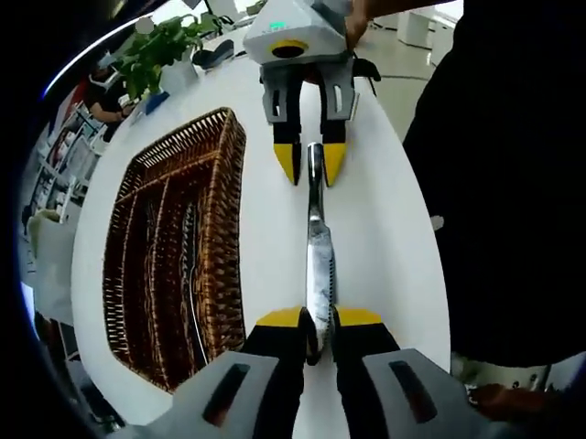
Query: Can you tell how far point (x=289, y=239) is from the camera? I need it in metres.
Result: That's 0.188 m.
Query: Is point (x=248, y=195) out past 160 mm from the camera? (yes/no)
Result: yes
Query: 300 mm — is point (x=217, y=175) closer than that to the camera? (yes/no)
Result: yes
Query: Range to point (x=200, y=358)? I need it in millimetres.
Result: Close to 150 mm.
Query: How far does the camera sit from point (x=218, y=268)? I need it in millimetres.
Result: About 149 mm from the camera.
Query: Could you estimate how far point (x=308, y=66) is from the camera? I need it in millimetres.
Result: Around 139 mm.
